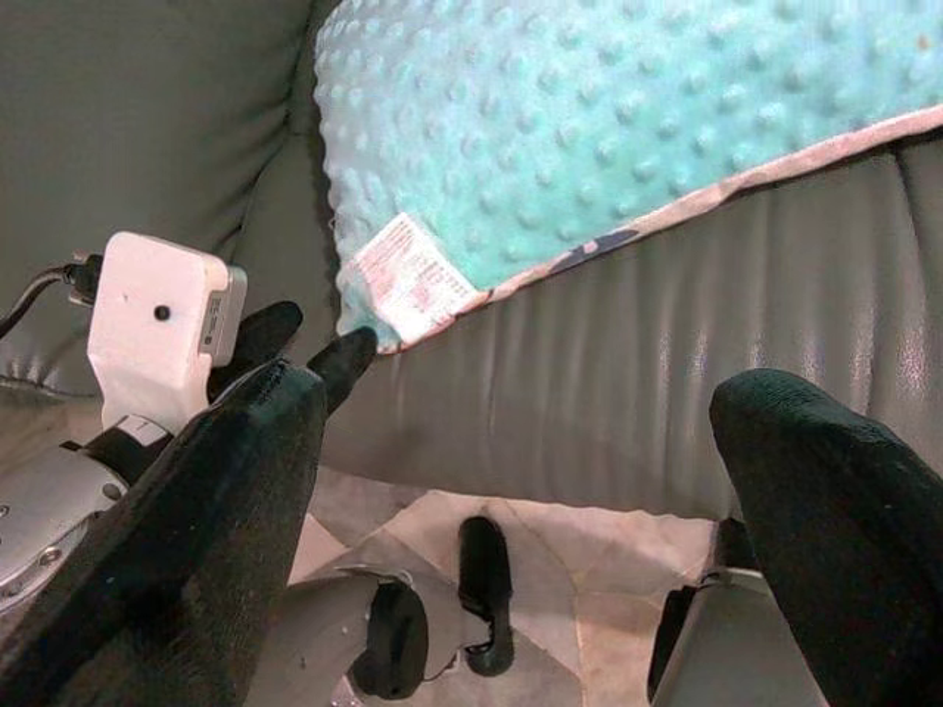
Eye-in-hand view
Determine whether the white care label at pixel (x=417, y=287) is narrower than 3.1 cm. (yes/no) no
